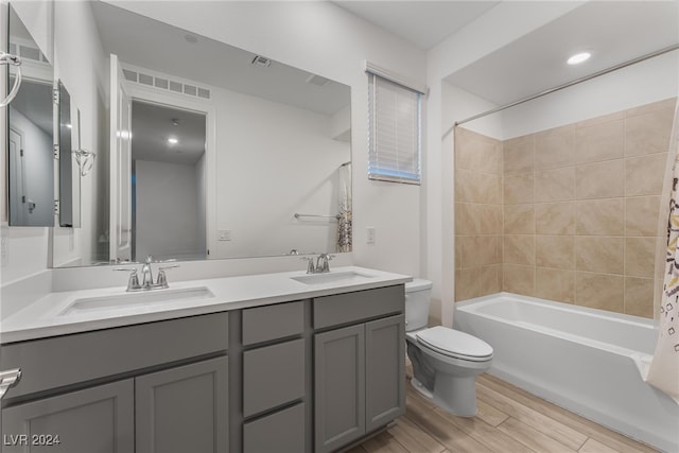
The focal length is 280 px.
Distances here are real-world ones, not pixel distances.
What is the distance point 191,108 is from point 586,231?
3.10 m

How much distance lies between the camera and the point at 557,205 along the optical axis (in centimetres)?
258

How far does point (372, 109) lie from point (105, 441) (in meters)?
2.28

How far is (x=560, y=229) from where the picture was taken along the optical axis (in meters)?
2.55

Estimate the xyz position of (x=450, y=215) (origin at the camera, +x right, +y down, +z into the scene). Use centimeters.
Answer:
(97, -9, 248)

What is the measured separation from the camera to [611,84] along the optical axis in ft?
7.50

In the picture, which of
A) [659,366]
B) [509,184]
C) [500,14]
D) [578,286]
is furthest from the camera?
[509,184]

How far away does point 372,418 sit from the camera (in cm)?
145

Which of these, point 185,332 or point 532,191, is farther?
point 532,191

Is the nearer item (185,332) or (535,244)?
(185,332)

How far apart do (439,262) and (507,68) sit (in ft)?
5.41

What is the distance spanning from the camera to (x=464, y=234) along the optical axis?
8.44 ft

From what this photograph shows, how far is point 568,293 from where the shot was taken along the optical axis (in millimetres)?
2492

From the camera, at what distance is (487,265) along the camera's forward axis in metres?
2.79

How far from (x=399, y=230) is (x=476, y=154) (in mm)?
1152

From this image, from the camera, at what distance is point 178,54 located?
1.51 m

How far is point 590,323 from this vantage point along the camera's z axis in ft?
7.45

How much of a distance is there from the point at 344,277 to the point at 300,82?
1.32 meters

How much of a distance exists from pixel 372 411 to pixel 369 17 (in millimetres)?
2624

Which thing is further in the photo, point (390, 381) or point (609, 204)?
point (609, 204)

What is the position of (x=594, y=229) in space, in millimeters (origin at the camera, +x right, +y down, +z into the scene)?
(2118, 26, 2355)

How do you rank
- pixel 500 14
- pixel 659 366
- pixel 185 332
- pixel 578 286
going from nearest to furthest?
pixel 185 332, pixel 659 366, pixel 500 14, pixel 578 286

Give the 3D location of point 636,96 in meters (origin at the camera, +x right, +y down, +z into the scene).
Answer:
(2.26, -1.00, 2.17)
